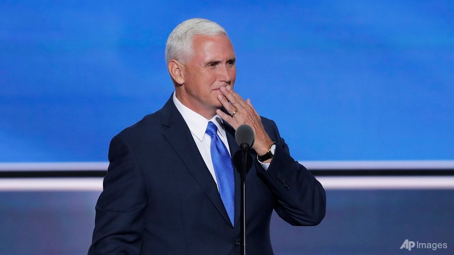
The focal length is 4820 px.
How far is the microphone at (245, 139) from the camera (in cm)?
1178.8
